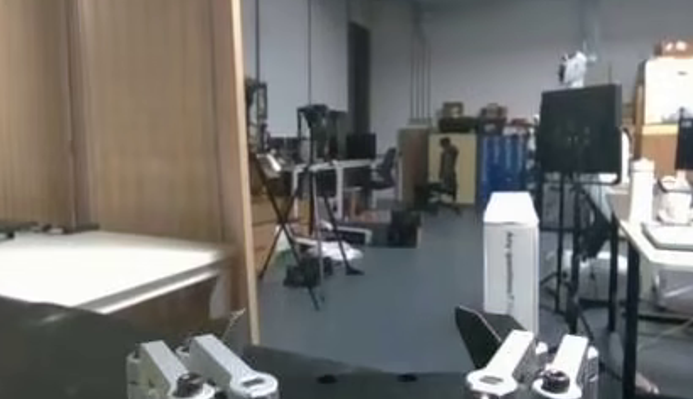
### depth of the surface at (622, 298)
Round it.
3.4m

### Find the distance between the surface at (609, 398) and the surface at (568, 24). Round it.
6.5m

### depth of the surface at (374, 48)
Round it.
8.3m

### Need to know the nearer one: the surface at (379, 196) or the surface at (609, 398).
the surface at (609, 398)

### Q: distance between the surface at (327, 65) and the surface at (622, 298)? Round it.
5.3m

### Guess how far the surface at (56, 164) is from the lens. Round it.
2.2m

